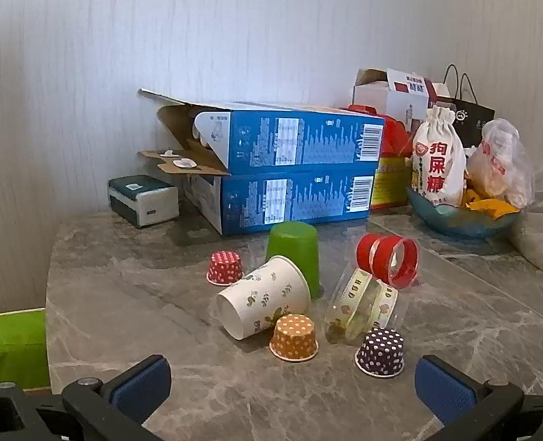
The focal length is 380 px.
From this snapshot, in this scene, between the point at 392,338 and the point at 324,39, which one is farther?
the point at 324,39

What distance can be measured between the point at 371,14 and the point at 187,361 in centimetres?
95.4

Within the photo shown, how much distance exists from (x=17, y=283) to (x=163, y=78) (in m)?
0.52

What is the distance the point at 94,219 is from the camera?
67.2cm

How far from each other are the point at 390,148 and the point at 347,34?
36.0cm

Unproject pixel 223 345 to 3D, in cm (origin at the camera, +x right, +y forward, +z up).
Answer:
(-4.9, 36.0, -12.4)

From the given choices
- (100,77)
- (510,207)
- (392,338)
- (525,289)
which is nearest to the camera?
(392,338)

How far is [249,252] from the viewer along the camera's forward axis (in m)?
0.56

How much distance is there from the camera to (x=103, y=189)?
722mm

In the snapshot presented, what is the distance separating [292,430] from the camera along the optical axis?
0.868 ft

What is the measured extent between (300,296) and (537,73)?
97.0cm

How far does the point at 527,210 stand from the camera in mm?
625

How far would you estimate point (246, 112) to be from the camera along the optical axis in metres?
0.55

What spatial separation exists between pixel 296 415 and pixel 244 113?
0.42 m

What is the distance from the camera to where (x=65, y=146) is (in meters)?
0.66

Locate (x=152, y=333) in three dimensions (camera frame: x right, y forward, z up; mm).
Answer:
(-126, 370, -115)

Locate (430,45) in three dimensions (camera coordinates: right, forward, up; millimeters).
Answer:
(480, 1022, 565)

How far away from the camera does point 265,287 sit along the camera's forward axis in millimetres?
366

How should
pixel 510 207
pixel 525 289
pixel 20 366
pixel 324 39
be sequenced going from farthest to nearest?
pixel 324 39
pixel 510 207
pixel 525 289
pixel 20 366

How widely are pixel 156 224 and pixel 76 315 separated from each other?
0.28m

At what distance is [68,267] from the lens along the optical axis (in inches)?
19.49

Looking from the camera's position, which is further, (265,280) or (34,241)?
(34,241)

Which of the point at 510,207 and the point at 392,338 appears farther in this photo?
the point at 510,207
